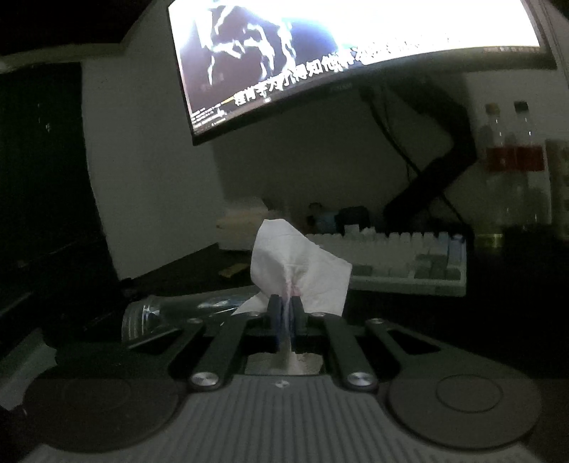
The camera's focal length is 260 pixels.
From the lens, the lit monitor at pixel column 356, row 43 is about 10.0 inches away.
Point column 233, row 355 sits 2.7 inches from the camera.
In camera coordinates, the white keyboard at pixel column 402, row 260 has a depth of 12.5 inches.
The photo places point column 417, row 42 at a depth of 8.4 inches.
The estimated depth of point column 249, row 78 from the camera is 14.0 inches.
